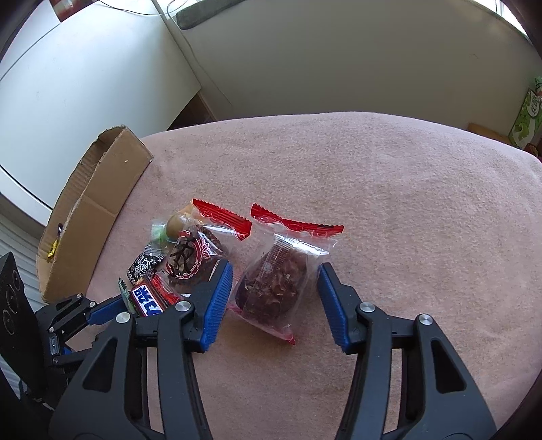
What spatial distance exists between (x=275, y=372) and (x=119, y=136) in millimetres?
282

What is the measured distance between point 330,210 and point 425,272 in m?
0.080

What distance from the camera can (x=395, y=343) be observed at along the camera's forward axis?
0.200ft

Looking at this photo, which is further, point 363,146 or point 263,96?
point 263,96

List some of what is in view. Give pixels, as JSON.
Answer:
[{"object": "clear red-edged snack bag", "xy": [274, 284]}]

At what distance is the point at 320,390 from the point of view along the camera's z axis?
0.088 m

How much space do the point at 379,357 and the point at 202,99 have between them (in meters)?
0.855

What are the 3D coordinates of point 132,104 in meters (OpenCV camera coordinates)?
(-0.381, -0.298, 0.417)

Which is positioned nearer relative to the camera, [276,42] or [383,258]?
[383,258]

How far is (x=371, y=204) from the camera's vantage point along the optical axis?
0.135 metres

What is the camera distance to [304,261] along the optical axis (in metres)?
0.105

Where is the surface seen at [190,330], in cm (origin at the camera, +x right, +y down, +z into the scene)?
(-3.2, 4.5, 6.7)

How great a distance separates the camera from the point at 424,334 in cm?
5.3

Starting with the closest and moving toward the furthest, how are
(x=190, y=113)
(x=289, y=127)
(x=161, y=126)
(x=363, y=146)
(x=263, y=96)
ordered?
(x=363, y=146) → (x=289, y=127) → (x=161, y=126) → (x=263, y=96) → (x=190, y=113)

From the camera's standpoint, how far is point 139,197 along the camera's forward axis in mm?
219

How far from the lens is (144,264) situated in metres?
0.159

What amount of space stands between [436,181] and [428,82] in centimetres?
52.7

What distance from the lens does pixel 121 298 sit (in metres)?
0.140
